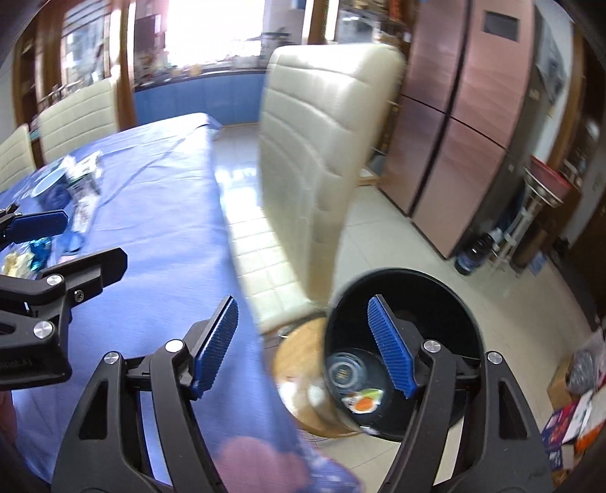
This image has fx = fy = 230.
### Which is the far one, the point at column 196, row 405 or the black round bin located at column 436, row 292?
the black round bin located at column 436, row 292

### I need the actual distance from the point at column 446, row 128 to the black round bin located at column 436, row 292, not the on-screen one. (Unit: centimeters)
about 119.5 cm

### How far does the point at column 134, row 403 lie from the point of view of this shot? (Unit: centimeters)
about 5.2 cm

